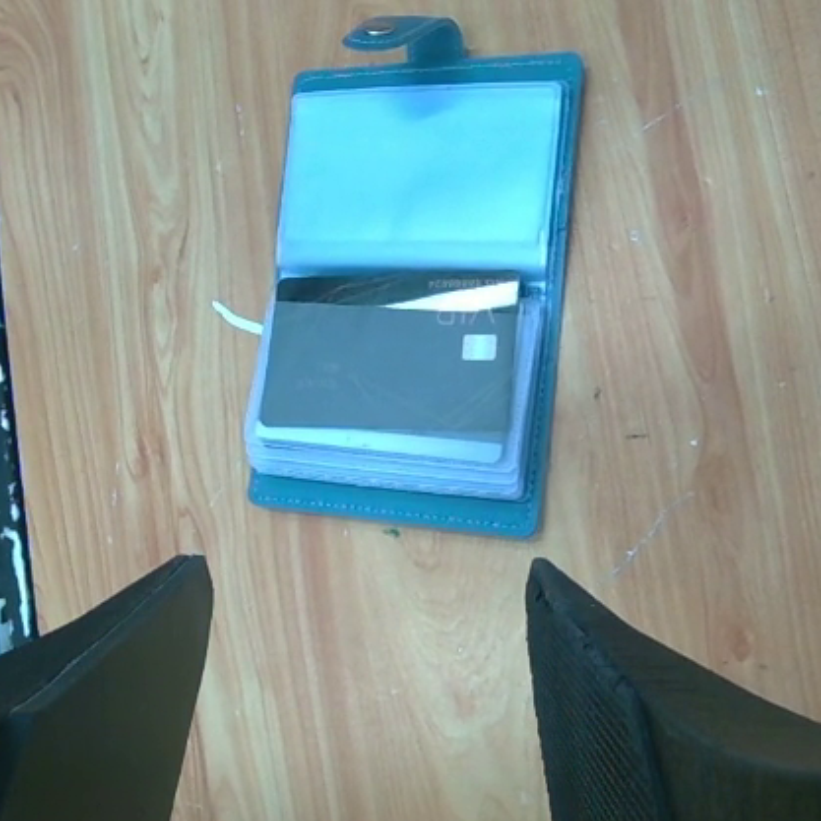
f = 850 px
What's the camera's distance to the black VIP card at (390, 355)? Tell me briefly. -> About 28.0 cm from the camera.
Before the grasp: does the black VIP card at (390, 355) fit within a 3 cm grip aperture? Yes or no? -> No.
In the actual world, the black VIP card at (390, 355) is how far from the card holder at (432, 136)? Tell me briefly. -> Approximately 7.5 cm.
How far away does the card holder sit from the point where this was shot? Tell me briefly. -> It's 28.3 cm away.
